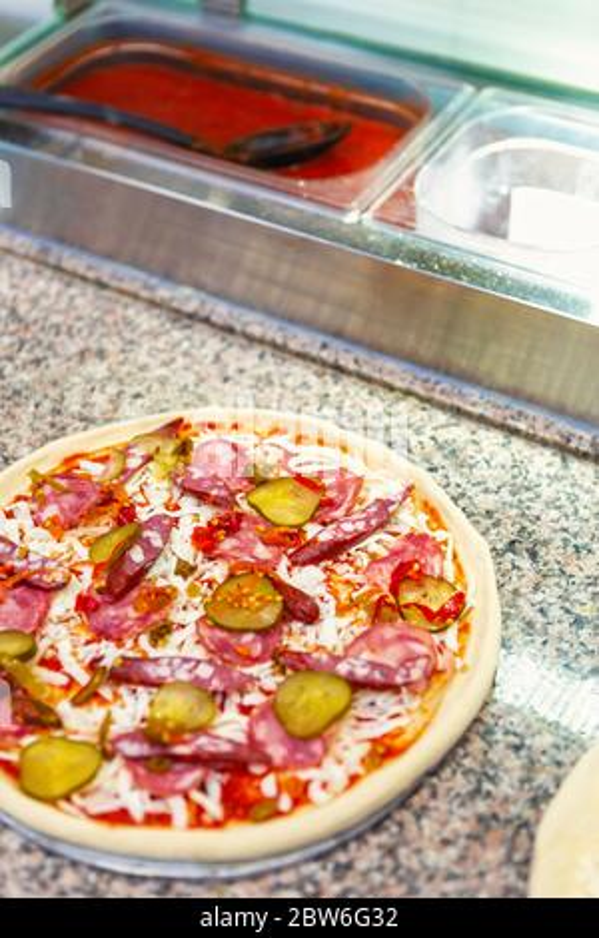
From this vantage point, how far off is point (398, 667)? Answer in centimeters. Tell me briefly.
It's roughly 105.8 cm from the lens.
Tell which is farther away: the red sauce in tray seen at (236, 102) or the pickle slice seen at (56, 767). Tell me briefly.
That would be the red sauce in tray.
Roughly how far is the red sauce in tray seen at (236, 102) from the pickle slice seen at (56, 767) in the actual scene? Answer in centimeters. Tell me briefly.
Looks like 66.1 cm.
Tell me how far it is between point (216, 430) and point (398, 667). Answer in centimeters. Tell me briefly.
It's about 25.2 cm.
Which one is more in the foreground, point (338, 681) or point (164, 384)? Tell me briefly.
Pretty sure it's point (338, 681).
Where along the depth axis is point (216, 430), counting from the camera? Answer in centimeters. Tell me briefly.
Somewhere near 124.1 cm.
